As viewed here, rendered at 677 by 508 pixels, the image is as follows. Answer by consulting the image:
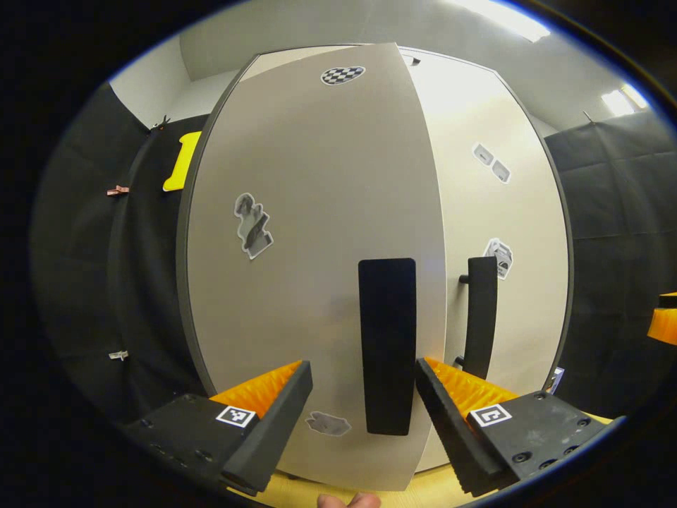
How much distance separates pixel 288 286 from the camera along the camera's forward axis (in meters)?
0.17

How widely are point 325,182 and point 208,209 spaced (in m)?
0.13

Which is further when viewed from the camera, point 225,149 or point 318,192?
point 225,149

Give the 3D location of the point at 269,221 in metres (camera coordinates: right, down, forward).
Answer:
(-0.057, -0.030, 0.179)

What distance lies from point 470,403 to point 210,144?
350 mm

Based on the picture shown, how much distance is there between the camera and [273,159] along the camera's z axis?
18.3 centimetres

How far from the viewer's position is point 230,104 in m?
0.22

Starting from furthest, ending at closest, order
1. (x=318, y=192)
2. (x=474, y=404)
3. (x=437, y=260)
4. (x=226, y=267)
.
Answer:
1. (x=226, y=267)
2. (x=318, y=192)
3. (x=437, y=260)
4. (x=474, y=404)

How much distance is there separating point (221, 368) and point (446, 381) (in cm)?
22.3

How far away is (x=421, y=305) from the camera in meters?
0.14

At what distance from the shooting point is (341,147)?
6.55 inches

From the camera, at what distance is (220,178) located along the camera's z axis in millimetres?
201

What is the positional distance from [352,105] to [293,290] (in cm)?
19.3

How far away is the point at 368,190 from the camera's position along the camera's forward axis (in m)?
0.16

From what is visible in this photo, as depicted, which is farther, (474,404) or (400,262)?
(400,262)

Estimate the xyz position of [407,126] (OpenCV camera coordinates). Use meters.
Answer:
(0.054, -0.120, 0.153)

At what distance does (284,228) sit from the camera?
17.5 cm

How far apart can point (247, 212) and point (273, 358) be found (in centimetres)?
14.8

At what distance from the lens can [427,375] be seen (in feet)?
0.36

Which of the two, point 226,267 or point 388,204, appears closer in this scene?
point 388,204

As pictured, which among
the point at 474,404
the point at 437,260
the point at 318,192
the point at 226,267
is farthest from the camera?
the point at 226,267

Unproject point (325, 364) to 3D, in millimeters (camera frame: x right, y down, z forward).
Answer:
(-13, 100, 161)

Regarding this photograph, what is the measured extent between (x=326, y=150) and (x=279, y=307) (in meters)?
0.15
